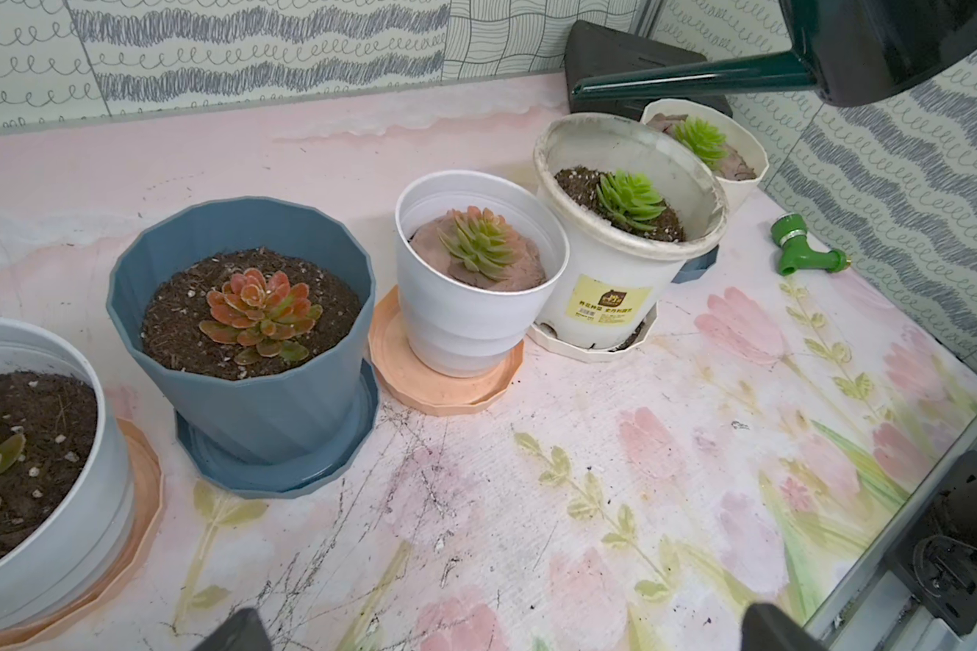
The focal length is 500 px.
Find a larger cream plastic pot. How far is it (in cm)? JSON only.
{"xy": [631, 283], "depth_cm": 39.8}
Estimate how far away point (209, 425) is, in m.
0.283
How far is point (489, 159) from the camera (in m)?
0.625
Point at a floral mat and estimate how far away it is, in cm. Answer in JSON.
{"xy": [572, 498], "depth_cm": 38.9}
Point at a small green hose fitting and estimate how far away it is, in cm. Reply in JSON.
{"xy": [804, 248], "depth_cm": 62.7}
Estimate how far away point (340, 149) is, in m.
0.569
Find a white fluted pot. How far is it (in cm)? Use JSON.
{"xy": [749, 154], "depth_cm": 53.1}
